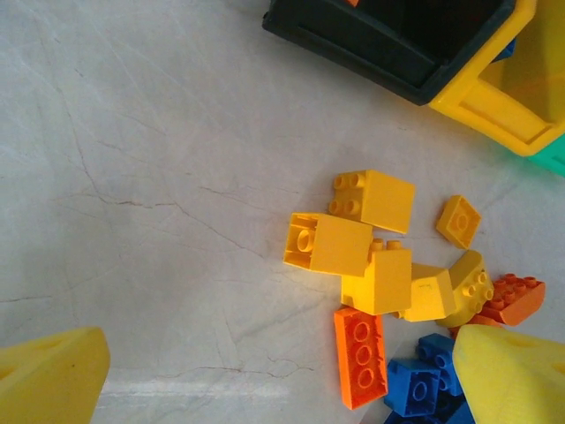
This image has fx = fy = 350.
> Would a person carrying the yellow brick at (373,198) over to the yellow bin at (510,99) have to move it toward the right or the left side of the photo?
right
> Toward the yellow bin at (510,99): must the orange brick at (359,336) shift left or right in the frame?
right
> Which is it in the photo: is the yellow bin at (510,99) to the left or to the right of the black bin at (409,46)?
right
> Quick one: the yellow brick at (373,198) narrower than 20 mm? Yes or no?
no
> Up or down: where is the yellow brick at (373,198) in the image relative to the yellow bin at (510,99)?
down
